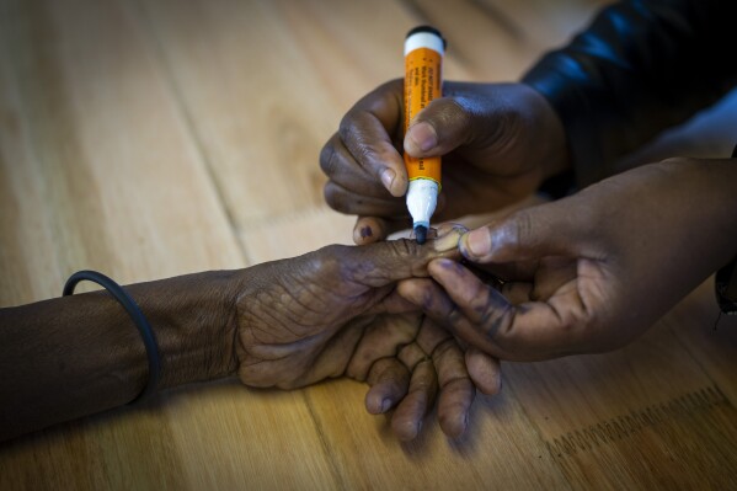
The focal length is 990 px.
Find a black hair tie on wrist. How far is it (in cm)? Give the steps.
Location: (135, 320)
Edges: (91, 271), (160, 375)
Apparent span = sqrt((160 - 91)^2 + (375 - 271)^2) = 125 px
Real span ≈ 5.8 cm
Depth = focal length * real span / apparent span = 990 * 5.8 / 125 = 45.9 cm
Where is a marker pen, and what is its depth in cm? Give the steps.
Location: (415, 100)
Edges: (420, 243), (422, 26)
Apparent span = sqrt((422 - 420)^2 + (243 - 26)^2) = 217 px
Real span ≈ 10.5 cm
Depth = focal length * real span / apparent span = 990 * 10.5 / 217 = 47.9 cm
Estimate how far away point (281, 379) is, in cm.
48.0
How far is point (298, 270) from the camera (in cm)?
46.4
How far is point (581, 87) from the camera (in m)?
0.565
